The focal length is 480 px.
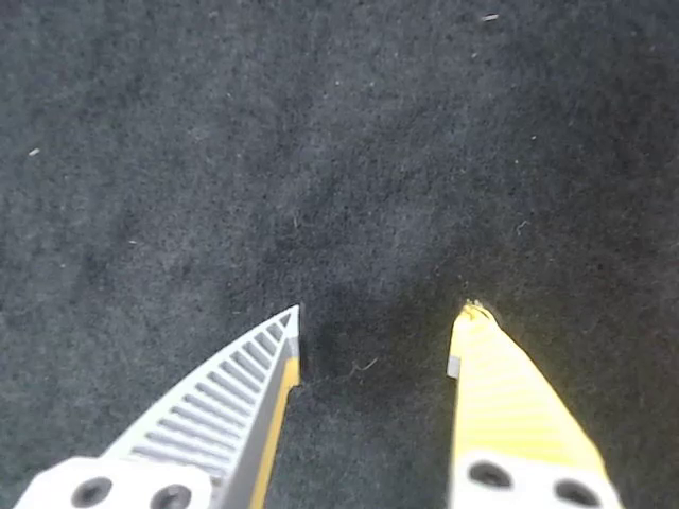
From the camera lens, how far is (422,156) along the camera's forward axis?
127 millimetres

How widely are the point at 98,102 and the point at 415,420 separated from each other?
0.402 ft

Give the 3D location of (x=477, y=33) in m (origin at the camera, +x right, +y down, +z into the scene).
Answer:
(0.038, -0.055, 0.123)

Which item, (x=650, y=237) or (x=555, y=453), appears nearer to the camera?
(x=555, y=453)

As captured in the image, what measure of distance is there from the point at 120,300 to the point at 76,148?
0.140ft

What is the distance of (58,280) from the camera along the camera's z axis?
13.5 cm

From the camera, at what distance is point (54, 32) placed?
0.127 meters

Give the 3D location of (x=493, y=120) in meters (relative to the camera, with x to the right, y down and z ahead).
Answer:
(0.043, -0.033, 0.126)

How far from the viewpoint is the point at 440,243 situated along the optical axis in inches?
5.12

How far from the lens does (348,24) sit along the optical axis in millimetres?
124

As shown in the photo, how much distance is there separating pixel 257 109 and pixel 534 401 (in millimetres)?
95

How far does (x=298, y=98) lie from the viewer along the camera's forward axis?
12.7 cm

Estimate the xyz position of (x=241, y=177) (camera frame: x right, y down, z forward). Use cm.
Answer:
(-2.3, -1.9, 13.0)

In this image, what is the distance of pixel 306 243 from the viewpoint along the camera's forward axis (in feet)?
0.430

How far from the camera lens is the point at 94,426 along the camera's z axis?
0.457ft

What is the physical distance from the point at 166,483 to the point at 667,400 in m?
0.134

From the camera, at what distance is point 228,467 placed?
0.257 feet

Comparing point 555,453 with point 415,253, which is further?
point 415,253

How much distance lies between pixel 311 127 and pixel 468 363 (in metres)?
0.070
